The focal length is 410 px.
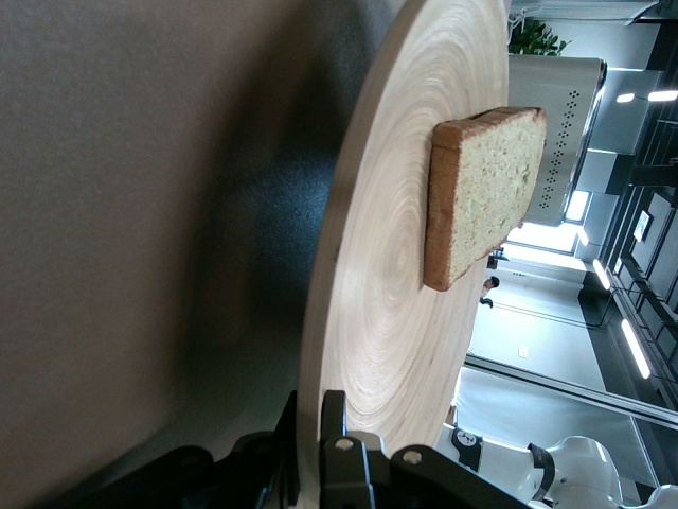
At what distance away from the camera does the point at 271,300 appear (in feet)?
0.543

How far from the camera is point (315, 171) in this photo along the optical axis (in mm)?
179

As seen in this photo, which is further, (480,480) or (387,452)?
(387,452)

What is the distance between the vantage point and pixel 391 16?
0.749ft

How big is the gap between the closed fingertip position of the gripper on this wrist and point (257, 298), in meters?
0.053

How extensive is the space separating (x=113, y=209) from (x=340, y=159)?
56mm

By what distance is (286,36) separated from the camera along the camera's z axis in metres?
0.135

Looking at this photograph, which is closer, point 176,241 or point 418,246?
point 176,241

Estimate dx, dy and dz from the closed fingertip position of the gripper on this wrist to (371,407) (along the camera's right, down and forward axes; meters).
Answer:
(0.025, 0.012, 0.041)

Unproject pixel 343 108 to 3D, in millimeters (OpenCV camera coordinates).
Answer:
(1, -72, 196)

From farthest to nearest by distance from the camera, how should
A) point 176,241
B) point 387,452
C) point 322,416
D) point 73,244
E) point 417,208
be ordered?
point 387,452 → point 417,208 → point 322,416 → point 176,241 → point 73,244

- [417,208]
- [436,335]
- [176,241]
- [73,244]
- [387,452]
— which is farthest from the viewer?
[436,335]

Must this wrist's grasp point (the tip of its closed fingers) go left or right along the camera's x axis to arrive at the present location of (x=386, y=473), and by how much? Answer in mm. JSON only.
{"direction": "right", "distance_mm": 22}

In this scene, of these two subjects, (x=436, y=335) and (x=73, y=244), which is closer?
(x=73, y=244)

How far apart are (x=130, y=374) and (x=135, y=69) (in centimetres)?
7.3

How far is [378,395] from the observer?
21.2 cm

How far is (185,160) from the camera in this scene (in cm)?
10.6

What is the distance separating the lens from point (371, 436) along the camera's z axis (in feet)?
0.449

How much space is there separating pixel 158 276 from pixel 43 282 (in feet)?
0.097

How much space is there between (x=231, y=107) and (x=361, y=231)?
6.3 centimetres

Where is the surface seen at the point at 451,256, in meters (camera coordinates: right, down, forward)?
(0.057, -0.002, 0.215)

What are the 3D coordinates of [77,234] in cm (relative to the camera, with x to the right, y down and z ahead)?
(-5.4, -0.5, 8.3)

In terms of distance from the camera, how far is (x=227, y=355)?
5.62 inches

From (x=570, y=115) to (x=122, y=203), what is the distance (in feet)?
2.032

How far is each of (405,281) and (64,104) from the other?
6.44 inches

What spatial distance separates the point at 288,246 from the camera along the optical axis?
170 mm

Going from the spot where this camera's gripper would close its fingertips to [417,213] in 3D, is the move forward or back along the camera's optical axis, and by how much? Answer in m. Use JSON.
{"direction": "forward", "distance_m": 0.036}
